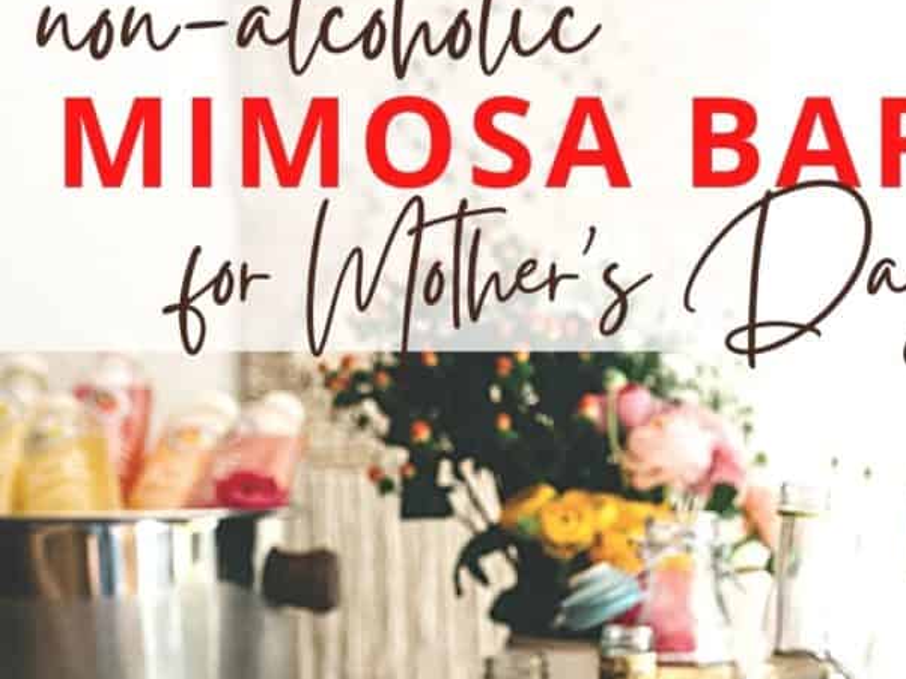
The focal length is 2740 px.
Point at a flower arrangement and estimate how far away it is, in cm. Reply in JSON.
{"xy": [554, 455], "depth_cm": 151.4}
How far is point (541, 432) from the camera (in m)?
1.514
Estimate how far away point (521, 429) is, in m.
1.516
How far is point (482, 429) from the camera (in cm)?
151.6
